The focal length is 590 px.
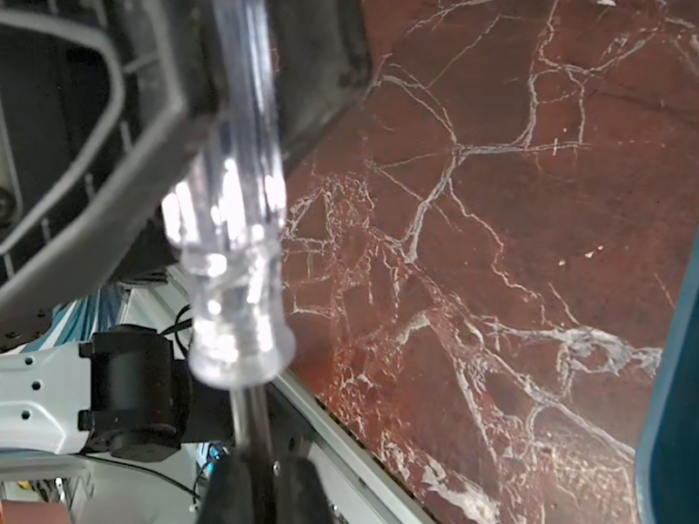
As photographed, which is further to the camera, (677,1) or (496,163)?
(496,163)

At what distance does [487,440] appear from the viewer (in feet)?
1.204

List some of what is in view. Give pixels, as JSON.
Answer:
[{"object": "clear handle", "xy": [249, 97]}]

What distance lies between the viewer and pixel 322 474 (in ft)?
1.519

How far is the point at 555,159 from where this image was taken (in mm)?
345

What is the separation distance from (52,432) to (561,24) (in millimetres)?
408

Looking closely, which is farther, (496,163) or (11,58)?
(496,163)

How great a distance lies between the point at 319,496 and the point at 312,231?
42.1cm

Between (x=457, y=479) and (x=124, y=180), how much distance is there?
1.133ft

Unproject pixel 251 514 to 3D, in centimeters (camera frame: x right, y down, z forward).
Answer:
(-1.4, 3.2, 8.7)

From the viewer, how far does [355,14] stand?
0.075 m

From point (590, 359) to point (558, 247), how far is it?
0.181 ft

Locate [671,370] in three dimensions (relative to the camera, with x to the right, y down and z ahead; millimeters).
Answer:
(114, 34, 238)

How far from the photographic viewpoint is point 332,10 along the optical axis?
0.075 m

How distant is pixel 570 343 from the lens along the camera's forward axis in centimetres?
33.5

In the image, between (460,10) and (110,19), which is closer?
(110,19)

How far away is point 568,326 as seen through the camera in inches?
13.23

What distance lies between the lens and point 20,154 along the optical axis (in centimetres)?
9.6
